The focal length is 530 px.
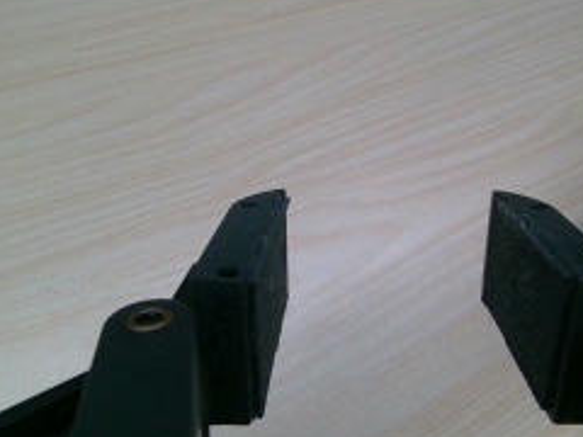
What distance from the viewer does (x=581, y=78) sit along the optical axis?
0.319 metres

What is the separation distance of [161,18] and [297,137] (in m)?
0.129

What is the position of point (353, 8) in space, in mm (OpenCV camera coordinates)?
(42, -141, 355)

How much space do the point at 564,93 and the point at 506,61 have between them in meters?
0.042

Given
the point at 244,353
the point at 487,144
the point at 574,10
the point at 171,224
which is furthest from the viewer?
the point at 574,10

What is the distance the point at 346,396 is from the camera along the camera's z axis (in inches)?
7.52

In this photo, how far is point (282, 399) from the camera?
191mm

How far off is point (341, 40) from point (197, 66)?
0.091m

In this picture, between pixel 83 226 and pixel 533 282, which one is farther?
pixel 83 226

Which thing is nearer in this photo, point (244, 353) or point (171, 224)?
point (244, 353)

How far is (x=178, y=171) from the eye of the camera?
25.8 cm

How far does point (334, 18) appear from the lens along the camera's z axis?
347mm

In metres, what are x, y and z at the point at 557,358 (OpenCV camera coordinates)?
(0.042, 0.022, 0.079)

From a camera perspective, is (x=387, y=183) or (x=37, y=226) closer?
(x=37, y=226)

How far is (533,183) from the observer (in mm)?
261

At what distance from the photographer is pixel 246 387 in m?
0.085

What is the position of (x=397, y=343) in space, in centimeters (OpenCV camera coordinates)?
(4.2, 5.0, 20.4)

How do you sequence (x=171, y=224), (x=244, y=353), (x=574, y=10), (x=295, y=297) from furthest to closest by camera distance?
(x=574, y=10) > (x=171, y=224) > (x=295, y=297) > (x=244, y=353)

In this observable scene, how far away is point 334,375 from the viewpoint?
196 mm

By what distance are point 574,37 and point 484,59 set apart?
0.080m

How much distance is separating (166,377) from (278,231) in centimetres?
4.5

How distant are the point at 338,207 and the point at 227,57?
4.97 inches

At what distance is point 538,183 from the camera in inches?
10.28
